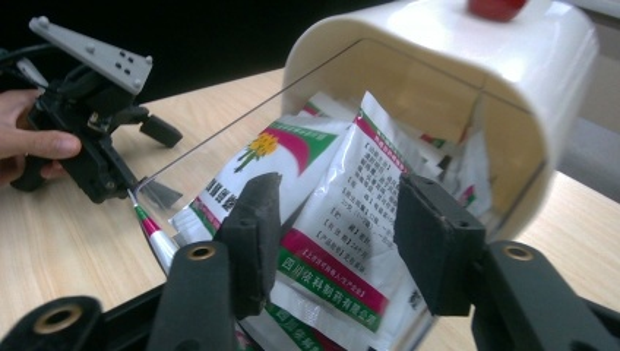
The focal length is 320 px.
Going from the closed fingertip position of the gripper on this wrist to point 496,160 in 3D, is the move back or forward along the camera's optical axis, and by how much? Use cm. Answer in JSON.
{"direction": "forward", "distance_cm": 1.9}

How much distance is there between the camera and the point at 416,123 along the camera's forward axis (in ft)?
0.648

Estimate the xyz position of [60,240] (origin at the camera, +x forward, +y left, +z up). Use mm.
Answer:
(264, 208, -55)

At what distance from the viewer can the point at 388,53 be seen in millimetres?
198

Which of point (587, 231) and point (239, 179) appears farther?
point (587, 231)

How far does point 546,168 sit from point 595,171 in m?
1.892

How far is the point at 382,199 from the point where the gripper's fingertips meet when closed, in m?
0.017

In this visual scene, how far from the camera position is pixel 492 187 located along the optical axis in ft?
0.420

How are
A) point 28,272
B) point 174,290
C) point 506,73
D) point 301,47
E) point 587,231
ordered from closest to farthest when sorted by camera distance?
point 174,290
point 506,73
point 301,47
point 28,272
point 587,231

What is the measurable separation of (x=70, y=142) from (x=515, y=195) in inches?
11.18

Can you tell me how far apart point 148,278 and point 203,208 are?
14.4cm

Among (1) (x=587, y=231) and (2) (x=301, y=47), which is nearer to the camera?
(2) (x=301, y=47)

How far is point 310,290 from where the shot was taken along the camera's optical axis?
0.361 ft

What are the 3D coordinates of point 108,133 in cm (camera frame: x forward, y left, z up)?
(28.0, 17.8, 3.7)

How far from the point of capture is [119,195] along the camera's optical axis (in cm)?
25.9

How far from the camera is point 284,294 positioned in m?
0.108

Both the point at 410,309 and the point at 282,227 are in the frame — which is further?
the point at 410,309

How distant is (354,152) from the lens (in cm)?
11.5

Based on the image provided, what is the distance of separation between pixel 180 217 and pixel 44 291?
0.543ft

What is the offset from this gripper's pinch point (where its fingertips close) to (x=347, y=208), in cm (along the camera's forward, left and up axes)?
(0.2, -0.5, -0.5)

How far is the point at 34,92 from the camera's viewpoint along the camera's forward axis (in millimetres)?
256

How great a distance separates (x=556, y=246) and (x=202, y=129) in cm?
41.9

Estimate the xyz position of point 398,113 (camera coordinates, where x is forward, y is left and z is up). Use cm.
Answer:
(20.8, -5.8, 4.0)

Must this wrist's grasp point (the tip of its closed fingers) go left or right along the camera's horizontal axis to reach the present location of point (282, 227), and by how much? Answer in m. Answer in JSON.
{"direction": "left", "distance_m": 0.018}

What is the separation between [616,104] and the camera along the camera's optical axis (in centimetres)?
114.7

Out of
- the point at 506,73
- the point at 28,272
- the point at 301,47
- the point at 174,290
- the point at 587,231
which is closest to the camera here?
the point at 174,290

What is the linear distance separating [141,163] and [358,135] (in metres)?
0.299
